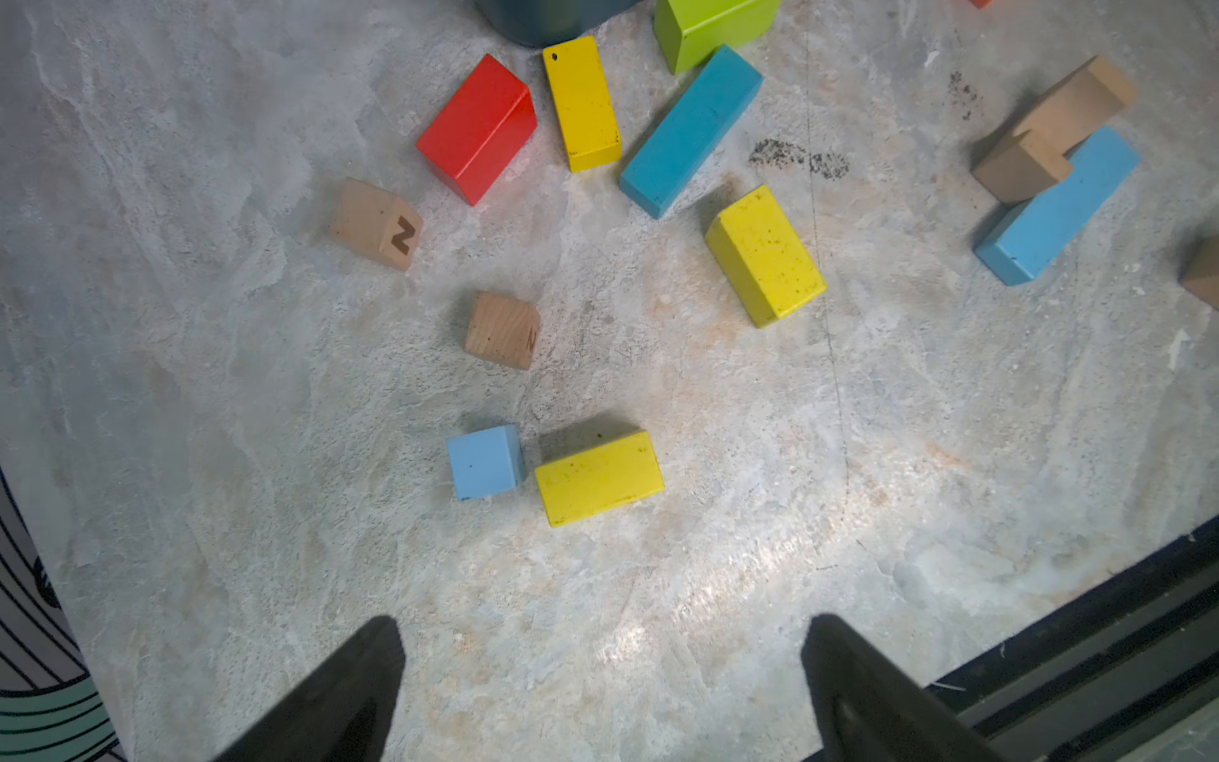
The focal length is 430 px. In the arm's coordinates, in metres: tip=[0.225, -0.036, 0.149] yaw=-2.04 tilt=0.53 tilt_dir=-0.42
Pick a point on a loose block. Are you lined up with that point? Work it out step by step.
Loose block: at (598, 477)
Going straight down, the gripper lands at: (610, 512)
Gap right in the picture ≈ -0.005 m
Gap up in the picture ≈ 0.015 m
Picture right, in the arm's axes = (cos(yaw), sin(yaw)) = (cos(-2.04), sin(-2.04)) = (-0.452, -0.892)
Picture up, in the arm's axes = (-sin(yaw), cos(yaw)) = (0.892, -0.452)
Move = gap right × picture right + gap up × picture up = -0.005 × (-0.452, -0.892) + 0.015 × (0.892, -0.452) = (0.016, -0.002) m
Goal = tip + move = (0.225, -0.036) + (0.016, -0.002) = (0.241, -0.038) m
Length of the move = √(0.016² + (-0.002)²) = 0.016 m
Lined up (within 0.02 m)? 0.016 < 0.02, so yes
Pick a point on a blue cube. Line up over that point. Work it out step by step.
Blue cube: at (487, 461)
Going straight down, the gripper lands at: (610, 512)
Gap right in the picture ≈ -0.059 m
Gap up in the picture ≈ 0.023 m
Picture right, in the arm's axes = (cos(yaw), sin(yaw)) = (cos(-2.04), sin(-2.04)) = (-0.452, -0.892)
Picture up, in the arm's axes = (-sin(yaw), cos(yaw)) = (0.892, -0.452)
Move = gap right × picture right + gap up × picture up = -0.059 × (-0.452, -0.892) + 0.023 × (0.892, -0.452) = (0.047, 0.042) m
Goal = tip + move = (0.225, -0.036) + (0.047, 0.042) = (0.272, 0.006) m
Length of the move = √(0.047² + 0.042²) = 0.063 m
Lined up before the move (within 0.02 m)? 0.063 ≥ 0.02, so no
